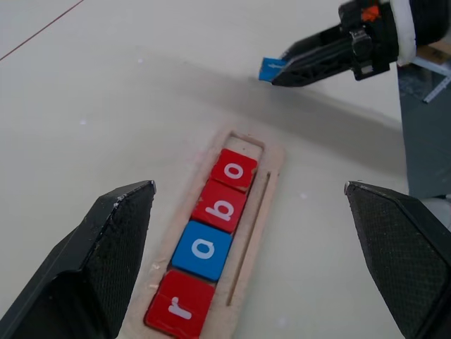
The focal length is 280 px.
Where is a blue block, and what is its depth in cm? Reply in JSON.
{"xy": [201, 253], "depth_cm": 17.5}
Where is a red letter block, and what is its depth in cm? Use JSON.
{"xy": [234, 169], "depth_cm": 21.3}
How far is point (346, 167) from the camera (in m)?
0.248
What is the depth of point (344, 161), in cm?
25.2
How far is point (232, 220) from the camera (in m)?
0.192
